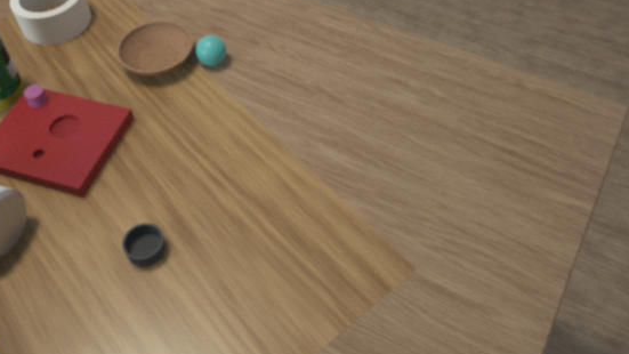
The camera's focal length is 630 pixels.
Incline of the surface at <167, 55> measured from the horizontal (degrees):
0
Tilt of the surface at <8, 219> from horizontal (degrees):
90
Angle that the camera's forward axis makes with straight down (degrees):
36
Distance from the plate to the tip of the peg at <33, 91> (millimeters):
17
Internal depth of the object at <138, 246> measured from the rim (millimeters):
16
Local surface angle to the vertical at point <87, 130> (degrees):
90
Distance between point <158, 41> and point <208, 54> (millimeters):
97
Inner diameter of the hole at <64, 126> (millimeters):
37
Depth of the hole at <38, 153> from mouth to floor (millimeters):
9
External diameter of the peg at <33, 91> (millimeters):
23
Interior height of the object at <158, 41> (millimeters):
22
